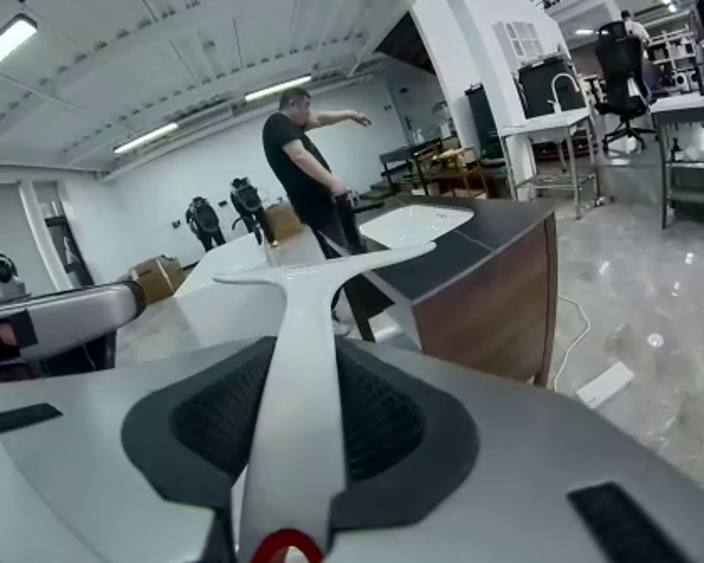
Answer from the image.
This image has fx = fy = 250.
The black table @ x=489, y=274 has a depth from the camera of 0.55 m.
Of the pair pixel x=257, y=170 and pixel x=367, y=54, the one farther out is pixel x=257, y=170.
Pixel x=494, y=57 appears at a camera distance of 1.78 m.
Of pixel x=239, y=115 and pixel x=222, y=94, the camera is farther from pixel x=239, y=115.
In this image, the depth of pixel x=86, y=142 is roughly 2.31 m.
